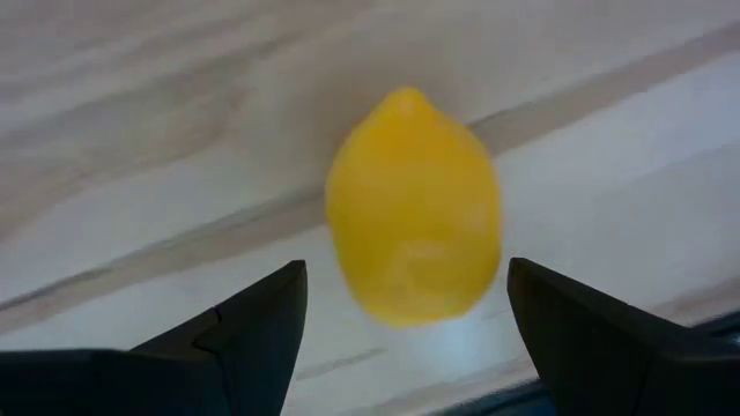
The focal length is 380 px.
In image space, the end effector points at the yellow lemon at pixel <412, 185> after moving up.
